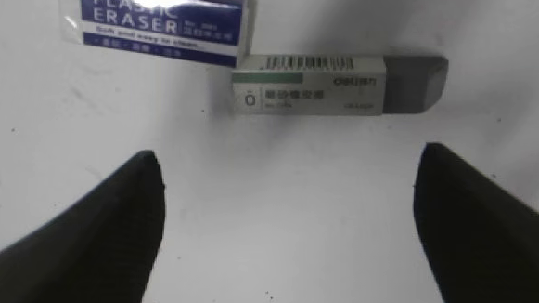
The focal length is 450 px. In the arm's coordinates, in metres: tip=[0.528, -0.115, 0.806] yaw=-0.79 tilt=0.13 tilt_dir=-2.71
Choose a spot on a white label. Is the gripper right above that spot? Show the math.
White label: pixel (340, 87)
Where the gripper would land: (292, 121)
Gap right in the image ~ 0.014 m
Gap up in the image ~ 0.013 m
Image right, in the arm's axes = (cos(yaw), sin(yaw)) = (cos(-0.79), sin(-0.79)) = (0.704, -0.710)
Image up, in the arm's axes = (-sin(yaw), cos(yaw)) = (0.710, 0.704)
Move = gap right * image right + gap up * image up = 0.014 * (0.704, -0.710) + 0.013 * (0.710, 0.704) = (0.019, -0.001) m
New position = tip + move = (0.528, -0.115) + (0.019, -0.001) = (0.547, -0.116) m
Length of the move = sqrt(0.019**2 + (-0.001)**2) = 0.019 m
Lined up (within 0.02 m)? 0.019 < 0.02, so yes
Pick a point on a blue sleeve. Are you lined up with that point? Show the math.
Blue sleeve: pixel (159, 15)
Where the gripper would land: (292, 121)
Gap right in the image ~ -0.038 m
Gap up in the image ~ 0.036 m
Image right, in the arm's axes = (cos(yaw), sin(yaw)) = (cos(-0.79), sin(-0.79)) = (0.704, -0.710)
Image up, in the arm's axes = (-sin(yaw), cos(yaw)) = (0.710, 0.704)
Move = gap right * image right + gap up * image up = -0.038 * (0.704, -0.710) + 0.036 * (0.710, 0.704) = (-0.001, 0.052) m
New position = tip + move = (0.528, -0.115) + (-0.001, 0.052) = (0.527, -0.063) m
Length of the move = sqrt((-0.001)**2 + 0.052**2) = 0.052 m
Lined up (within 0.02 m)? 0.052 >= 0.02, so no
